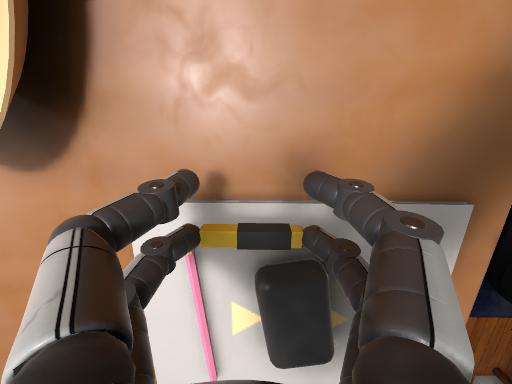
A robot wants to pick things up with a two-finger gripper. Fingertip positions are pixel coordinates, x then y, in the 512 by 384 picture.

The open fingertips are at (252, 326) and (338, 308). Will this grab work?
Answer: Yes

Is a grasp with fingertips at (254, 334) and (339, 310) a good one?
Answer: Yes

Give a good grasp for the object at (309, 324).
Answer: [[250, 311], [338, 298]]

